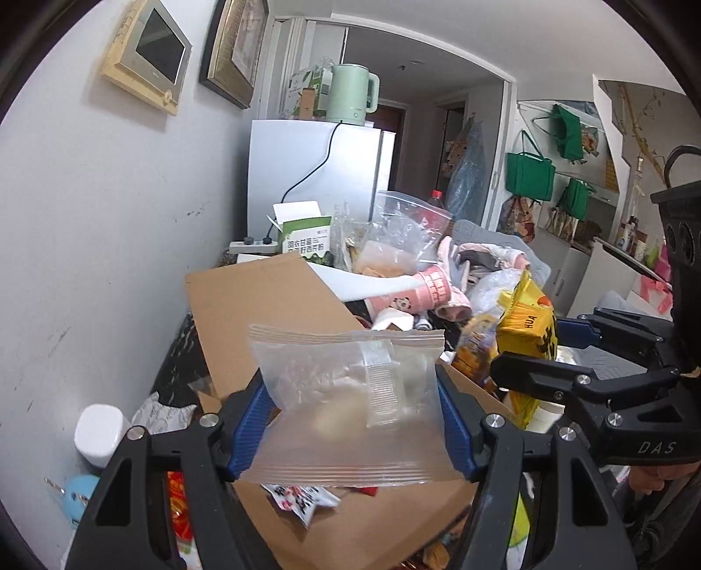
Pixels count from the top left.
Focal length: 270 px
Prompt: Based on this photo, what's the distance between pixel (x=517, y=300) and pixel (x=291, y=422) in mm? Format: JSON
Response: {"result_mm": 127}

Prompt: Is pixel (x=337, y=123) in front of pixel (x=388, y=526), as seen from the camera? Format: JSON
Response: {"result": false}

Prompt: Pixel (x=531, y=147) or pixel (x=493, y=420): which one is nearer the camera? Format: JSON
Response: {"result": "pixel (x=493, y=420)"}

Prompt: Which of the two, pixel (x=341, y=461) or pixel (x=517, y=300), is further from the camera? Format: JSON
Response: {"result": "pixel (x=517, y=300)"}

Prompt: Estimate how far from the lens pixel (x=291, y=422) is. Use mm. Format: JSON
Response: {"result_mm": 83}

